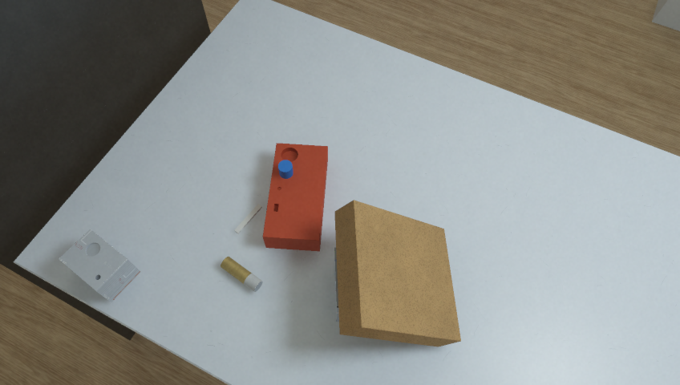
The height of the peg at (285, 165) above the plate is 2.2 centimeters.
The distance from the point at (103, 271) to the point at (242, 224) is 22.1 centimeters.
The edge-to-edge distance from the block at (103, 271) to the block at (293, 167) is 20.2 centimeters.
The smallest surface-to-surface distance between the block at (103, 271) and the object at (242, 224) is 16.0 centimeters.
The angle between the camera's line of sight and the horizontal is 62°.
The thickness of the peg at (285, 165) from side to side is 2.3 centimeters.
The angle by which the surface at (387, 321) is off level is 37°.
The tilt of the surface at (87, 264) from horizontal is 0°.
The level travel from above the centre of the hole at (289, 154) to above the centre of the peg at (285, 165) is 3.6 centimeters.
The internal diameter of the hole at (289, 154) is 2.9 centimeters.
